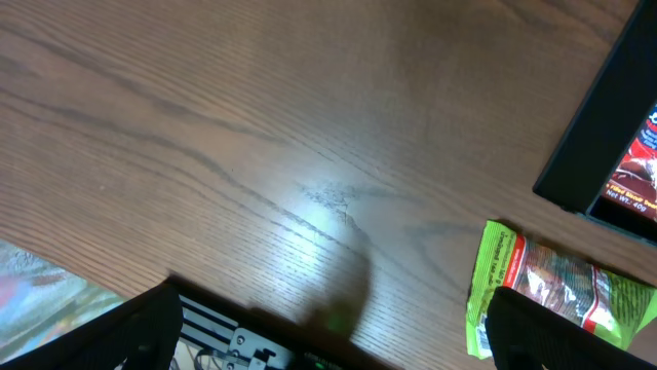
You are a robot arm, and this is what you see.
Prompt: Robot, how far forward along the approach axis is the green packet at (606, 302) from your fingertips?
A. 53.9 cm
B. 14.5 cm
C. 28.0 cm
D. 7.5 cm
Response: B

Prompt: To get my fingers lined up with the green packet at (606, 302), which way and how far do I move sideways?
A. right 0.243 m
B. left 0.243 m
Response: A

